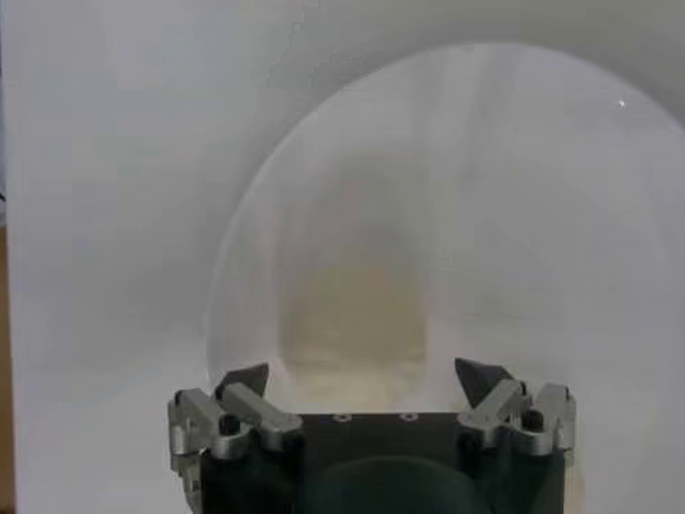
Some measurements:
Q1. How far apart, point to point, are the spot at pixel x=183, y=317 and the spot at pixel x=329, y=229, in centimeters? Leave out the unit.
A1. 9.2

Q2. what is distance of the spot at pixel x=183, y=317 to the camera
[centimeters] Leave out the unit.
A2. 24.7

Q3. Looking at this photo, what's the depth of the spot at pixel x=656, y=456, in centimeters? Leave out the unit.
A3. 28.0

